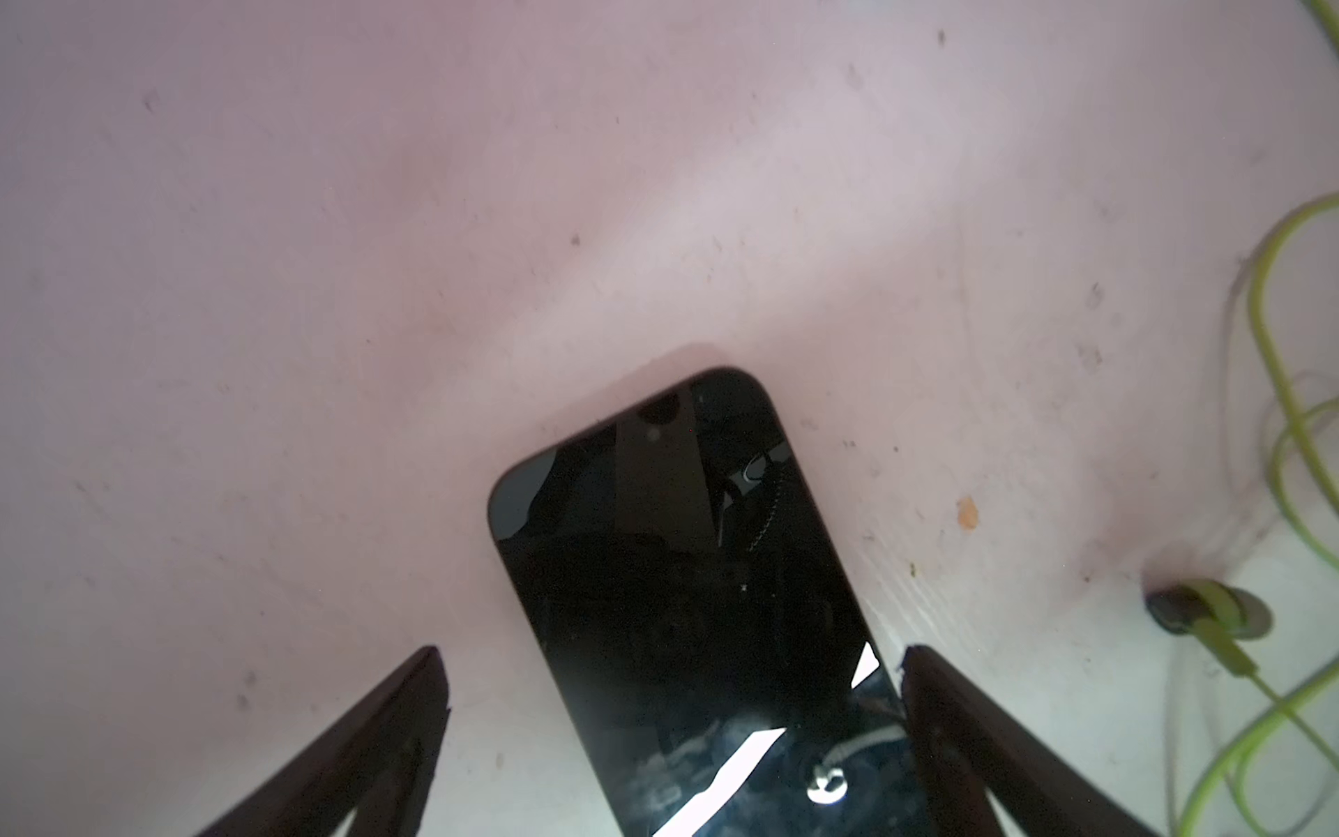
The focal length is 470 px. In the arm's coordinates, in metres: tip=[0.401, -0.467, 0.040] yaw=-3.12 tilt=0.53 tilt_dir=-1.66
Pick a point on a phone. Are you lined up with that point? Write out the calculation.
Phone: pixel (671, 562)
Going straight down, the gripper lands at: (667, 632)
Error right in the picture ≈ 0.001 m
Error up in the picture ≈ 0.017 m
Picture right, in the arm's axes = (cos(yaw), sin(yaw)) = (cos(-3.12), sin(-3.12)) = (-1.000, -0.022)
Picture up, in the arm's axes = (-sin(yaw), cos(yaw)) = (0.022, -1.000)
Move = error right * picture right + error up * picture up = 0.001 * (-1.000, -0.022) + 0.017 * (0.022, -1.000) = (-0.001, -0.017) m
New position = tip + move = (0.401, -0.467) + (-0.001, -0.017) = (0.400, -0.484) m
Distance to move = sqrt((-0.001)^2 + (-0.017)^2) = 0.017 m
Lined up (within 0.02 m)? 0.017 < 0.02, so yes
